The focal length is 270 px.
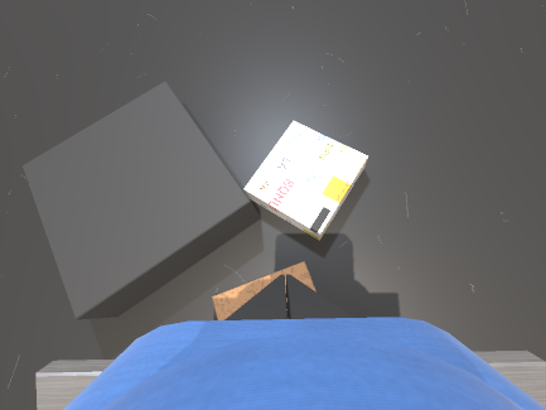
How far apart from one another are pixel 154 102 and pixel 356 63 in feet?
0.631

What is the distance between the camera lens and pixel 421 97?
0.243 m

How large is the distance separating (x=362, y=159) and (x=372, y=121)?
0.057 metres

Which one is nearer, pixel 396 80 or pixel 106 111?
pixel 396 80

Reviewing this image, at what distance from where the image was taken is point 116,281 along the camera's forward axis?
0.591 feet

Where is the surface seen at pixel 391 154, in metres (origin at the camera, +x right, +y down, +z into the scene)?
(0.102, -0.043, 0.228)

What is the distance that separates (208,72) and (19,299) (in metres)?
0.265

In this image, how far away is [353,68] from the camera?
0.265 metres

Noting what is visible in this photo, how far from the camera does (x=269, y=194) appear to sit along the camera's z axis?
20.8 cm

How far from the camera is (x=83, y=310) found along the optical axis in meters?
0.177

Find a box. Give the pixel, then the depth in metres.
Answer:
[305, 178], 0.208 metres

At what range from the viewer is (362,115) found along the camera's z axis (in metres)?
0.245

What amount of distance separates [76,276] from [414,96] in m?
0.305

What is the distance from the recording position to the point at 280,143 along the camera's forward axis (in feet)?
0.729

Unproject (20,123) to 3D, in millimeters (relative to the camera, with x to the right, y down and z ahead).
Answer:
(-268, -88, 300)

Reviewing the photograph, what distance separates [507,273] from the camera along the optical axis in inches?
7.28
